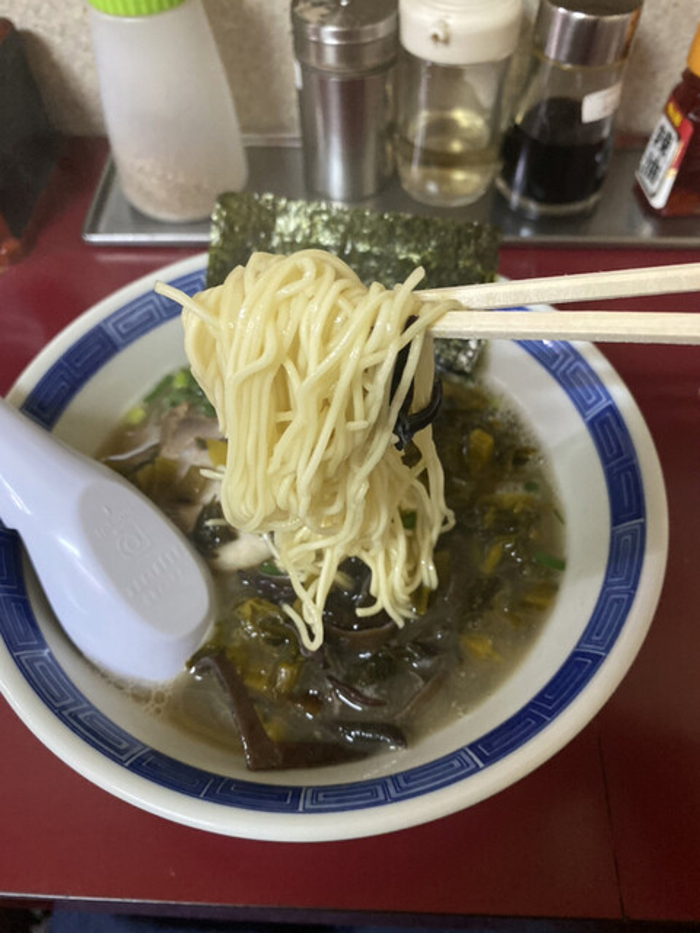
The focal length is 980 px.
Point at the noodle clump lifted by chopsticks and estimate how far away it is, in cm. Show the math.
Position in the image: (321, 424)
Opposite edges: (271, 255), (397, 623)
Size in pixels = sqrt((397 - 271)^2 + (623 - 255)^2) = 389 px
True size: about 10.8 cm
Depth = focal length * true size / size in pixels = 980 * 10.8 / 389 = 27.2 cm
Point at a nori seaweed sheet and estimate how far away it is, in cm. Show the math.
Position in the image: (359, 248)
Opposite edges: (213, 216), (493, 277)
Size in pixels = sqrt((493 - 213)^2 + (277 - 216)^2) = 287 px
True size: about 10.6 cm
Depth = focal length * true size / size in pixels = 980 * 10.6 / 287 = 36.2 cm
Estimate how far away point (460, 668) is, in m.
0.31
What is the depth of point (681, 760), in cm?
29.3
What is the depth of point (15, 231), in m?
0.43
